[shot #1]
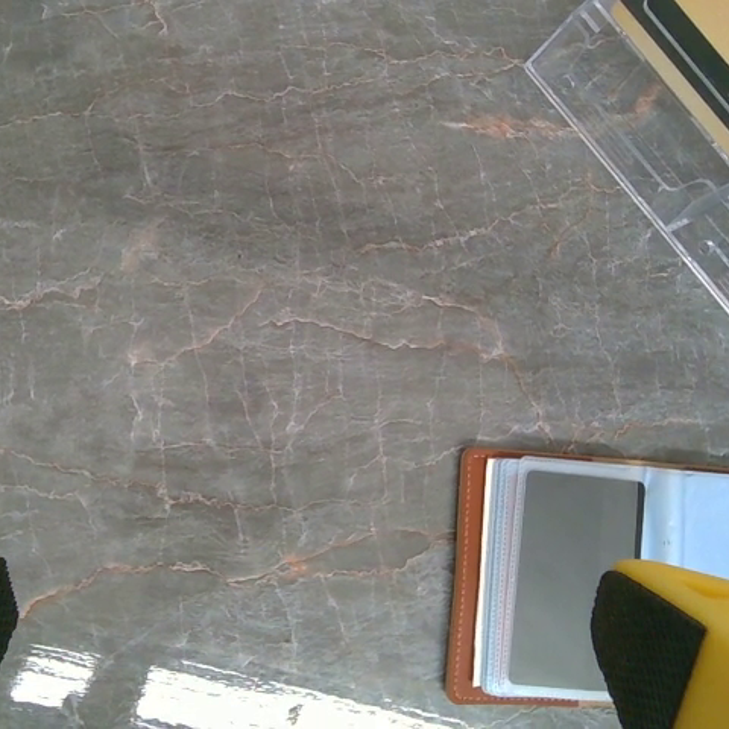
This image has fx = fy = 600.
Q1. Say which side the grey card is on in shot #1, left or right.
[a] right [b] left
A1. a

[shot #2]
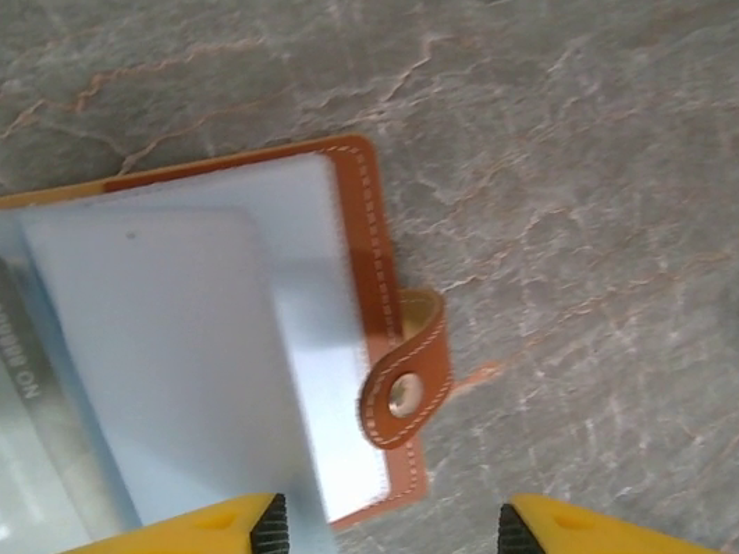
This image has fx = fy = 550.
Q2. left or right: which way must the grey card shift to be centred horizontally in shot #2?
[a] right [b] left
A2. a

